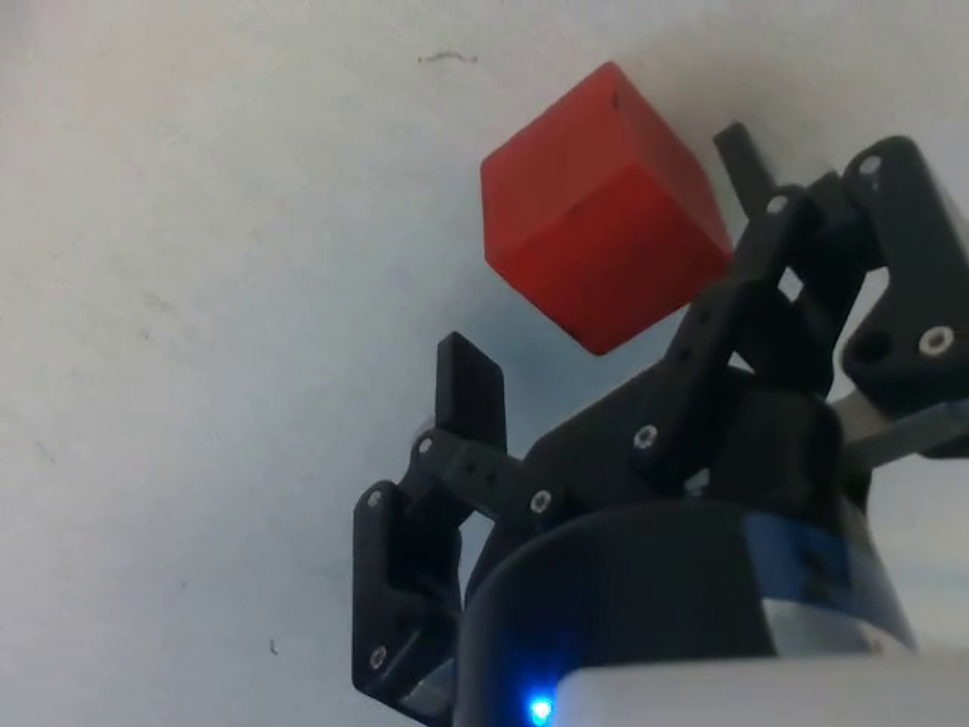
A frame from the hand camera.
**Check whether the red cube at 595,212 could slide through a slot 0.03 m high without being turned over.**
No

